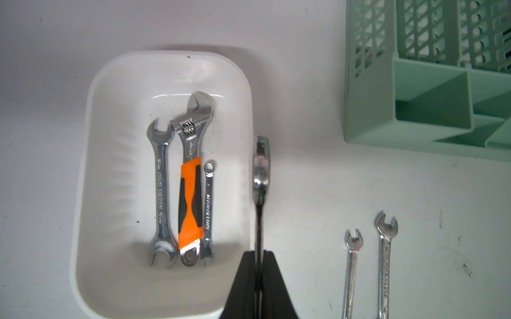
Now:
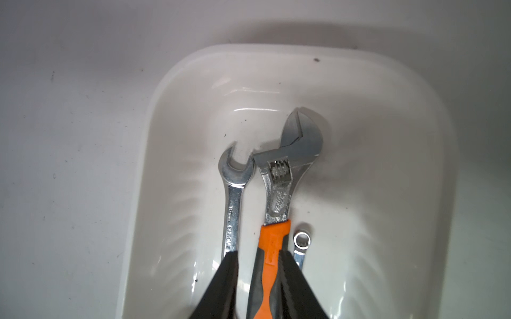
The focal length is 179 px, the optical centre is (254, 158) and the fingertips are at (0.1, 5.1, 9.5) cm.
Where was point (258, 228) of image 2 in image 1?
[180, 168]
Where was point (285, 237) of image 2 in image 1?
[197, 167]
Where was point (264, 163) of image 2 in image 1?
[177, 124]
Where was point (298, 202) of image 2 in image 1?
[204, 148]
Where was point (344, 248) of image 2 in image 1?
[235, 168]
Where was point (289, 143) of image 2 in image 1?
[192, 111]
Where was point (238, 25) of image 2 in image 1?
[150, 44]
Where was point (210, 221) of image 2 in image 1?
[144, 176]
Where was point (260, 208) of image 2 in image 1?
[180, 156]
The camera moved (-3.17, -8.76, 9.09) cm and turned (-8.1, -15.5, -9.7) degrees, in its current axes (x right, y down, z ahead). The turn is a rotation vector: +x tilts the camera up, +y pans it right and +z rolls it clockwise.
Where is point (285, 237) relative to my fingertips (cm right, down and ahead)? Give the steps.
Match in image 1: (197, 167)
Lens distortion: small
Corrected for the turn = (197, 167) rotated by (8.1, 15.5, 9.7) degrees = (248, 136)
Disparity in y = 136 − 237 = -101 px
Pixels from centre = 136 − 158 = -22 px
Depth = (focal length × move down − pixels from centre × move ahead) / disparity = (179 × (-8.76) − (-22) × 9.09) / (-101) = (-1568.04 − (-199.98)) / (-101) = -1368.06 / (-101) = 13.5 cm
Right of the camera ≈ 2.4 cm
Down from the camera ≈ 5.6 cm
From the fingertips = (right, down, depth) − fingertips = (2.4, 5.6, 13.5) − (0.1, 5.1, 9.5) = (2.3, 0.5, 4.0) cm
If I closed now, would that point be between the fingertips? no
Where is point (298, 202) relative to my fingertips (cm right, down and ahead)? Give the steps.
Match in image 1: (204, 148)
Lens distortion: small
Corrected for the turn = (204, 148) rotated by (8.1, 15.5, 9.7) degrees = (258, 119)
Disparity in y = 119 − 202 = -83 px
Pixels from centre = 119 − 158 = -39 px
Depth = (focal length × move down − pixels from centre × move ahead) / disparity = (179 × (-8.76) − (-39) × 9.09) / (-83) = (-1568.04 − (-354.51)) / (-83) = -1213.53 / (-83) = 14.6 cm
Right of the camera ≈ 3.6 cm
Down from the camera ≈ 3.3 cm
From the fingertips = (right, down, depth) − fingertips = (3.6, 3.3, 14.6) − (0.1, 5.1, 9.5) = (3.5, -1.8, 5.1) cm
If I closed now, would that point be between the fingertips? no
